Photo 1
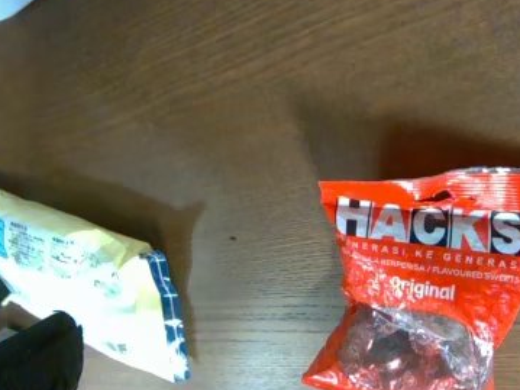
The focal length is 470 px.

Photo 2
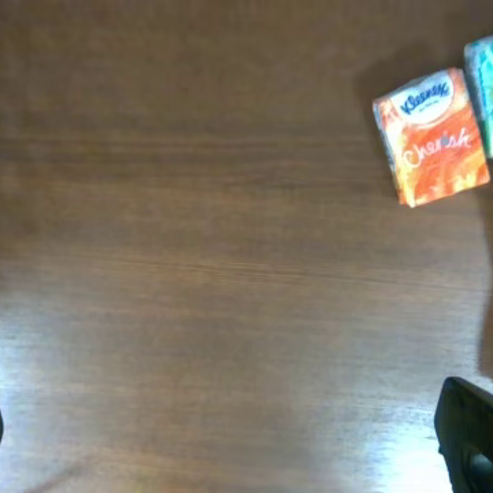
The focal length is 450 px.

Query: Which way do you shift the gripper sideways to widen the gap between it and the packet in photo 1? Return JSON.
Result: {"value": "right"}
